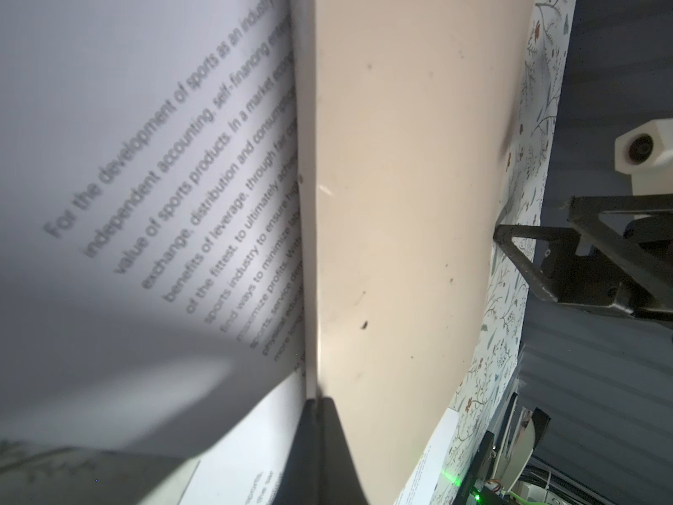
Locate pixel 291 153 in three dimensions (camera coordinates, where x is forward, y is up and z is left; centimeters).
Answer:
(8.5, 2.8, 1.4)

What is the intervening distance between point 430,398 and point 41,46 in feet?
0.80

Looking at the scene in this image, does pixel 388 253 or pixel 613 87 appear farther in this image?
pixel 613 87

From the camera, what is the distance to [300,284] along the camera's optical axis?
3.87 inches

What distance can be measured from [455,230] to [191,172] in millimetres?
152

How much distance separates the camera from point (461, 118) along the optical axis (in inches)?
5.65

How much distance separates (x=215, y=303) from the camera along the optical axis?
77 mm

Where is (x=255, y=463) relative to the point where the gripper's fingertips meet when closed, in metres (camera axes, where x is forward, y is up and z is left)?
(0.005, -0.019, 0.022)

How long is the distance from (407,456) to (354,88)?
0.21 meters

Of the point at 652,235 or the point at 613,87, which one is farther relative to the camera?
the point at 613,87

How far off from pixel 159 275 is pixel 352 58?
7.4 cm

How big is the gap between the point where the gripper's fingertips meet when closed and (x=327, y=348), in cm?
2.1

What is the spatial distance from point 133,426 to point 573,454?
2.712 feet

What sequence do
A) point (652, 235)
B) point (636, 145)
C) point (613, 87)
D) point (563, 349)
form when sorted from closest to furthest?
point (652, 235) → point (636, 145) → point (613, 87) → point (563, 349)

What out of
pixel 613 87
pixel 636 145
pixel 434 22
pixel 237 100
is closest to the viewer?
pixel 237 100

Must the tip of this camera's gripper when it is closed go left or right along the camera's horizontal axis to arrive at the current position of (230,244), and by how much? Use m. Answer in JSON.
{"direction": "left", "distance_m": 0.022}

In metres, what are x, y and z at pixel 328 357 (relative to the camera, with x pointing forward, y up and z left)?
(0.105, -0.036, 0.003)

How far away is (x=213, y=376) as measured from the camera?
80 mm

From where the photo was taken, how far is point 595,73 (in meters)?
0.41

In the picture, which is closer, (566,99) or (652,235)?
(652,235)

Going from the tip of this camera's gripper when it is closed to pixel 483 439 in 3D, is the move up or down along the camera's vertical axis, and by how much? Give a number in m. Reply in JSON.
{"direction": "down", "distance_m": 0.210}

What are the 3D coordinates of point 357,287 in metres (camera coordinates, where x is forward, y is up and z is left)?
(0.107, -0.012, -0.007)

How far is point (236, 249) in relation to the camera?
0.257 feet

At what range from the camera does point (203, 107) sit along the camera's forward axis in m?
0.07

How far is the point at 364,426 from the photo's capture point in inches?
5.31

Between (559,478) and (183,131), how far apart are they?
0.89 m

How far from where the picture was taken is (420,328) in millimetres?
160
